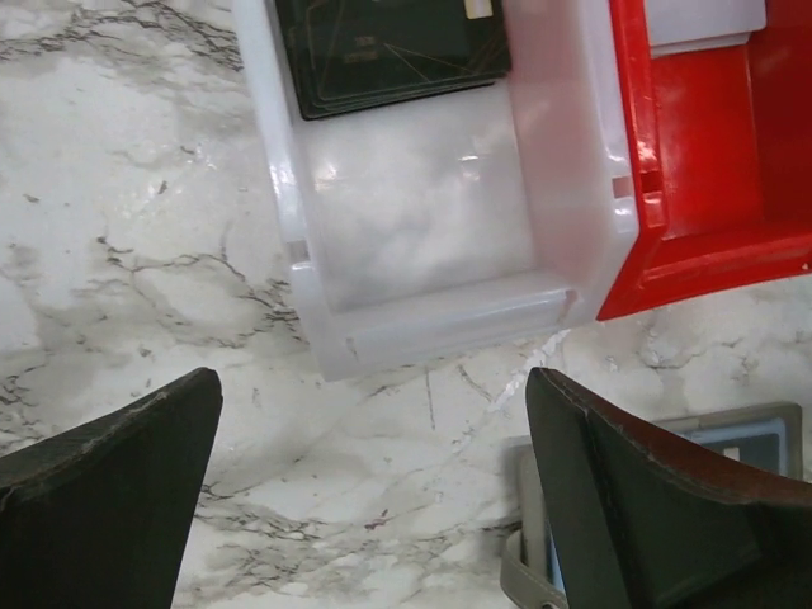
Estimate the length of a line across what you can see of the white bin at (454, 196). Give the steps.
Physical size ≈ 11.8 cm
Edge pixels: (274, 191), (625, 129)
Apparent size = √((625 - 274)² + (191 - 129)²) = 356 px
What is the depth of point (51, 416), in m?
0.250
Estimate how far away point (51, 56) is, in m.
0.231
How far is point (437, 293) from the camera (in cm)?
25.4
